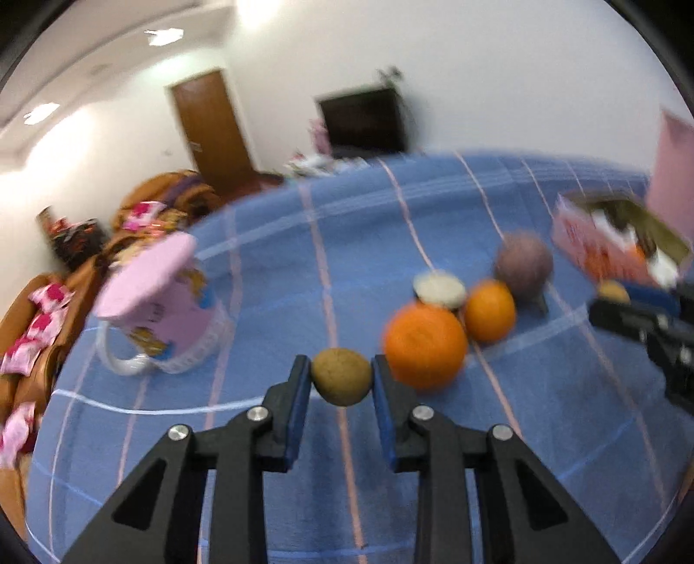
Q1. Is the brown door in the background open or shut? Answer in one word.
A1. Shut

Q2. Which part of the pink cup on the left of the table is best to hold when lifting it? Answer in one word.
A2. Handle

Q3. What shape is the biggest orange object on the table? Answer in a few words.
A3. Round, like a ball

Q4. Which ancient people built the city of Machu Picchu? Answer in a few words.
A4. The Incas

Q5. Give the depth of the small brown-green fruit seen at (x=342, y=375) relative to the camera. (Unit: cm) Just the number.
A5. 10.4

